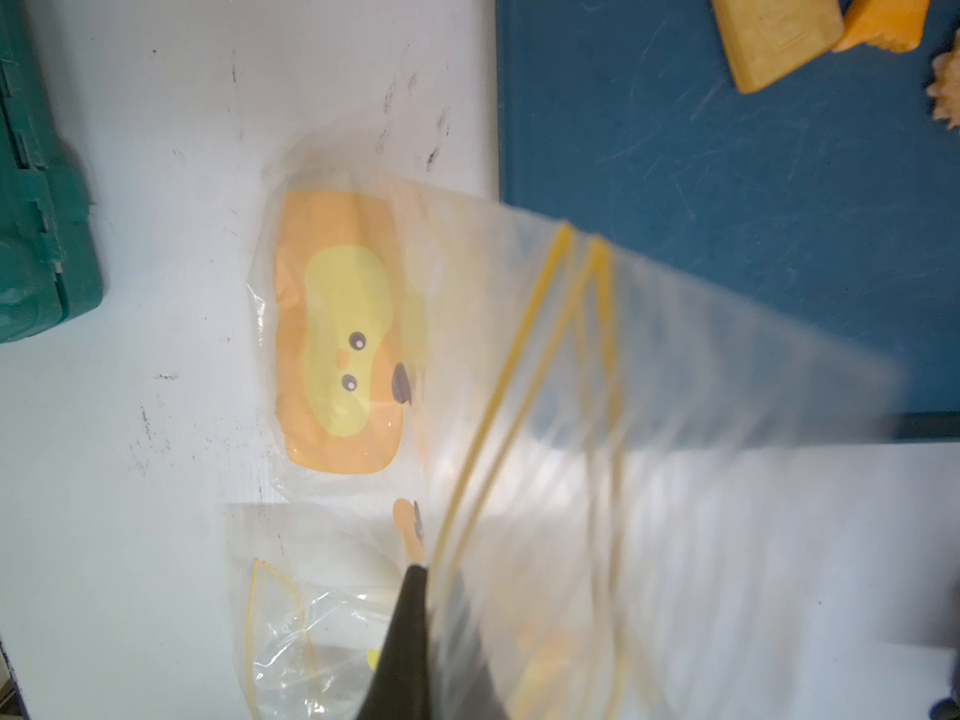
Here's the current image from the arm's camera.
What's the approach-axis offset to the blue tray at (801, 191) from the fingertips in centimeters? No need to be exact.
12 centimetres.
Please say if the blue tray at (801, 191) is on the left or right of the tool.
Right.
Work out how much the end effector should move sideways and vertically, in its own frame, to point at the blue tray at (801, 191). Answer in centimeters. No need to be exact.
16 centimetres to the right / 7 centimetres up.
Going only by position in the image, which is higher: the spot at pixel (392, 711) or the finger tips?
The finger tips.
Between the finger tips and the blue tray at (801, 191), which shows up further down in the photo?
The finger tips.
